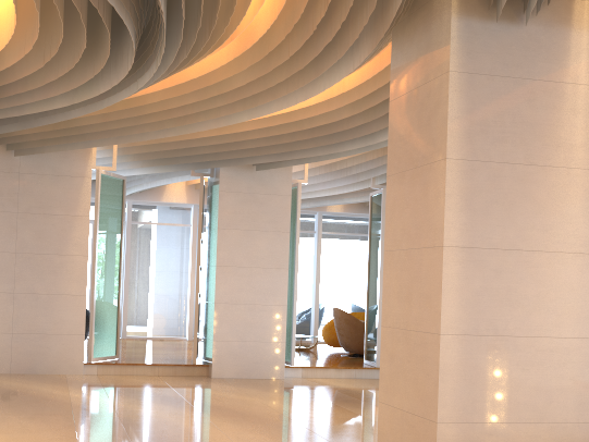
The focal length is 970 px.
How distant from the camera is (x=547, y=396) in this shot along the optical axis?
6.97m

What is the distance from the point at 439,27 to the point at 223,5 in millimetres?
2507

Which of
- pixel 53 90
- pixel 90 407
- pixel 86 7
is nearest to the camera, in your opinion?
pixel 86 7

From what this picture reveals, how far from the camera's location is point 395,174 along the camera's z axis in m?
7.88

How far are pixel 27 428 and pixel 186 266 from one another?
13.9 meters

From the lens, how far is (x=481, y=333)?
22.6ft

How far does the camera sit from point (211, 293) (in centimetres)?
1639

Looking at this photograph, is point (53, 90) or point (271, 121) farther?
point (271, 121)

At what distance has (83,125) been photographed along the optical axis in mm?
14068

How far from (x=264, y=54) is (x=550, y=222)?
12.5 feet

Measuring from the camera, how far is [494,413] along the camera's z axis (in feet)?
22.5

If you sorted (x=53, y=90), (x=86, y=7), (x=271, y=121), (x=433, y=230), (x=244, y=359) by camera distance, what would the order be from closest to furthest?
(x=433, y=230) < (x=86, y=7) < (x=53, y=90) < (x=271, y=121) < (x=244, y=359)

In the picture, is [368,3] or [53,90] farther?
[53,90]

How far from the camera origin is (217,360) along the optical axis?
16013 millimetres

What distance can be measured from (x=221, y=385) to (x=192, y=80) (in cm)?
531

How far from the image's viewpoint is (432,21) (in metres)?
7.29

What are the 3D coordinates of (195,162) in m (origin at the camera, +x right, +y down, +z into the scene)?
(-1.69, -0.99, 16.51)

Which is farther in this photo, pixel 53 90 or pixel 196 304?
pixel 196 304

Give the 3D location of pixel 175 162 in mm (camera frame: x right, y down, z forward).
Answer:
(-2022, -987, 16536)

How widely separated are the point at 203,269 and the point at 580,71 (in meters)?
17.3

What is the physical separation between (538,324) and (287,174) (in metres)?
9.83

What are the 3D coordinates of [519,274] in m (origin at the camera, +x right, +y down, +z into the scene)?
(1.63, 0.39, 6.97)

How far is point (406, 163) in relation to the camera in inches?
301
